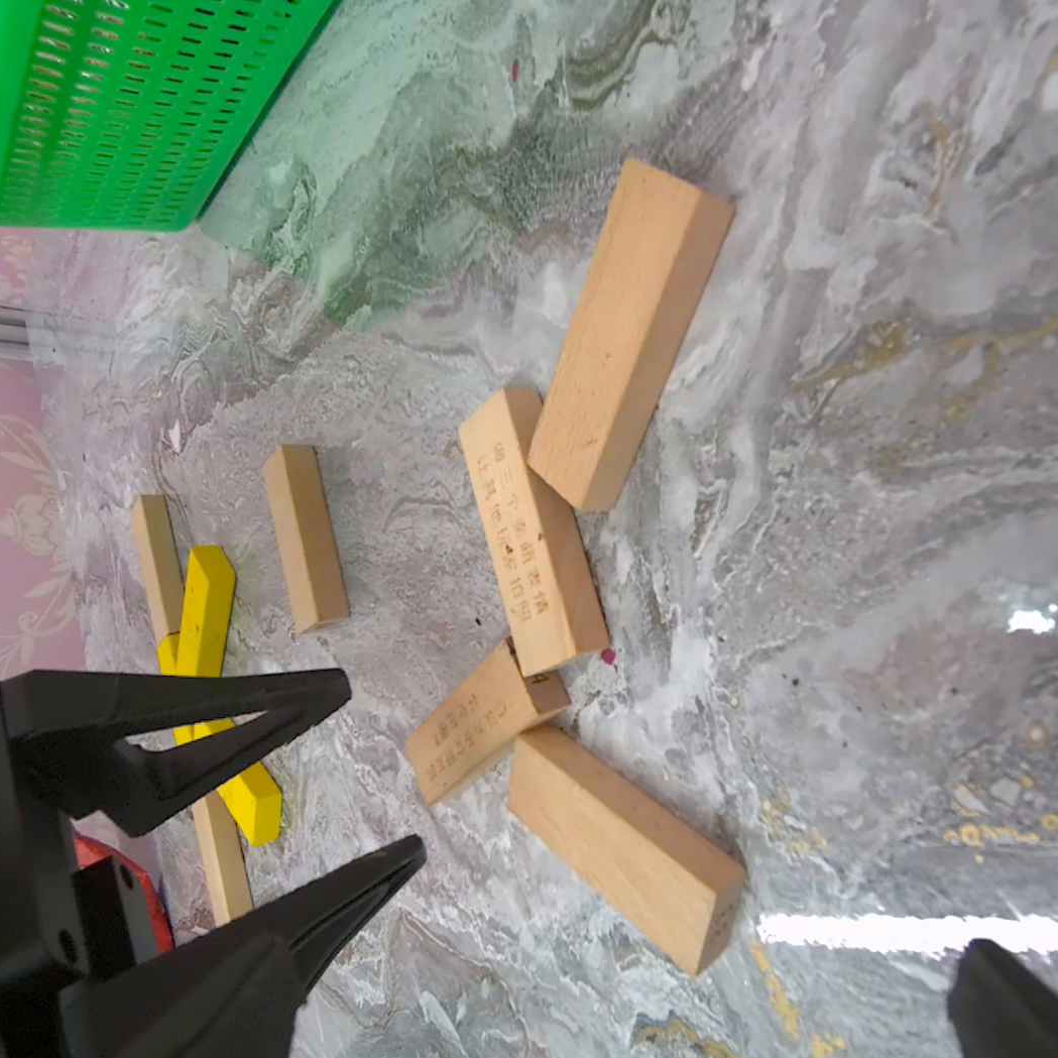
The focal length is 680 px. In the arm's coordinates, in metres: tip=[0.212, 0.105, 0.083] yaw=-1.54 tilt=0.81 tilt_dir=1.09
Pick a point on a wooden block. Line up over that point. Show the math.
Wooden block: at (644, 859)
Where the gripper would land: (847, 814)
Offset right in the picture ≈ -0.047 m
Offset up in the picture ≈ -0.021 m
Picture right, in the arm's axes = (cos(yaw), sin(yaw)) = (cos(-1.54), sin(-1.54)) = (0.031, -1.000)
Picture up, in the arm's axes = (-sin(yaw), cos(yaw)) = (1.000, 0.031)
Move = offset right × picture right + offset up × picture up = -0.047 × (0.031, -1.000) + (-0.021) × (1.000, 0.031) = (-0.022, 0.046) m
Goal = tip + move = (0.212, 0.105) + (-0.022, 0.046) = (0.190, 0.151) m
Distance to move = √((-0.022)² + 0.046²) = 0.051 m
Already lined up (within 0.02 m)? 0.051 ≥ 0.02, so no
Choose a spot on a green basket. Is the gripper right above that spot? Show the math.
Green basket: at (93, 123)
Where the gripper would land: (847, 814)
Offset right in the picture ≈ -0.277 m
Offset up in the picture ≈ 0.201 m
Picture right, in the arm's axes = (cos(yaw), sin(yaw)) = (cos(-1.54), sin(-1.54)) = (0.031, -1.000)
Picture up, in the arm's axes = (-sin(yaw), cos(yaw)) = (1.000, 0.031)
Move = offset right × picture right + offset up × picture up = -0.277 × (0.031, -1.000) + 0.201 × (1.000, 0.031) = (0.192, 0.283) m
Goal = tip + move = (0.212, 0.105) + (0.192, 0.283) = (0.404, 0.388) m
Distance to move = √(0.192² + 0.283²) = 0.342 m
Lined up (within 0.02 m)? 0.342 ≥ 0.02, so no
